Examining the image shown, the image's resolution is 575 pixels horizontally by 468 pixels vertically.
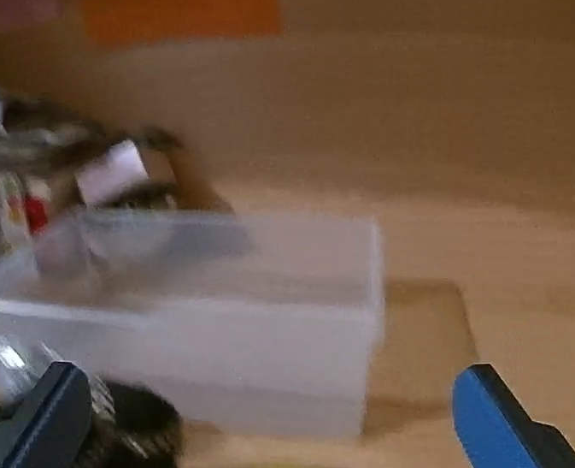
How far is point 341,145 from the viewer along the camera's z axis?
499 millimetres

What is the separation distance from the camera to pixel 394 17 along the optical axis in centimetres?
44.3

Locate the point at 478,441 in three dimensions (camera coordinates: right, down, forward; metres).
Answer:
(0.038, 0.041, 0.095)

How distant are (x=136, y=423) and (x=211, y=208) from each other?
379 millimetres

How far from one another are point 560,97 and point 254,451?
15.73 inches

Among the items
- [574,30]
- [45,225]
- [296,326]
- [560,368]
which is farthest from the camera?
[45,225]

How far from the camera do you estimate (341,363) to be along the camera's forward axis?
0.866 feet

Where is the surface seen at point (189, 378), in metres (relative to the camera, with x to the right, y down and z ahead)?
(-0.055, 0.081, 0.285)

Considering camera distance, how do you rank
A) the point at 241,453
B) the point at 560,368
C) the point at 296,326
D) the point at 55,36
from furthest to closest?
1. the point at 55,36
2. the point at 560,368
3. the point at 241,453
4. the point at 296,326

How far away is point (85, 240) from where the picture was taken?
0.44m

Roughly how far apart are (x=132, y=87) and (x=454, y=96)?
1.050 feet

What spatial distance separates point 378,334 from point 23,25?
0.51 meters

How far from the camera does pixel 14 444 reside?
0.07m

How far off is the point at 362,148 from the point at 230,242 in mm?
165

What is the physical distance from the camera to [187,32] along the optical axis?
48.4 centimetres

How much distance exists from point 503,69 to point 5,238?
509 mm

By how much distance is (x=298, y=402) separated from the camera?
280 millimetres

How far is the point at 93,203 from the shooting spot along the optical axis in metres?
0.48

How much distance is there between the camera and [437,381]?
336 mm

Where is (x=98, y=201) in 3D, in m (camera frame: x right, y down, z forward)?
(-0.180, -0.031, 0.482)

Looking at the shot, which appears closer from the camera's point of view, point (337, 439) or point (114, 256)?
point (337, 439)

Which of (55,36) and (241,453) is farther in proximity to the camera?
(55,36)

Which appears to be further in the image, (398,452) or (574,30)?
(574,30)
